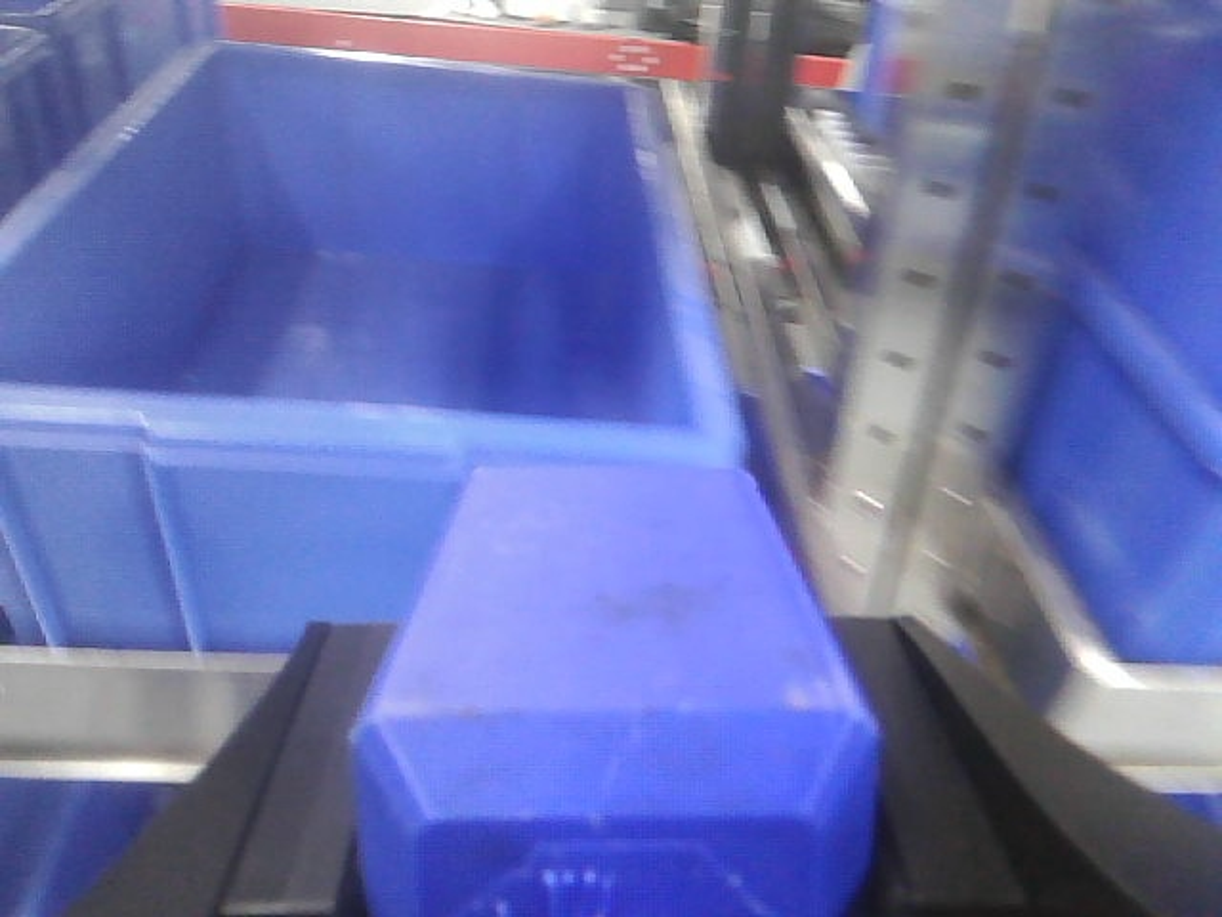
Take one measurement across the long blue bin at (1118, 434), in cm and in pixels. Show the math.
Physical size ~ 18.7 cm
Edge pixels: (1118, 295), (1118, 654)
Size in the image = 654 - 295 = 359 px
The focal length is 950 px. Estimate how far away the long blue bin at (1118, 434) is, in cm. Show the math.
Depth = focal length * physical size / size in the image = 950 * 18.7 / 359 = 49.5 cm
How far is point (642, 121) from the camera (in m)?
0.700
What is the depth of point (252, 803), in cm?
7.9
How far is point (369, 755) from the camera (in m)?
0.068
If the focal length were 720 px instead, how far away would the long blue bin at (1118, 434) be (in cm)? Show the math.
Depth = focal length * physical size / size in the image = 720 * 18.7 / 359 = 37.5 cm
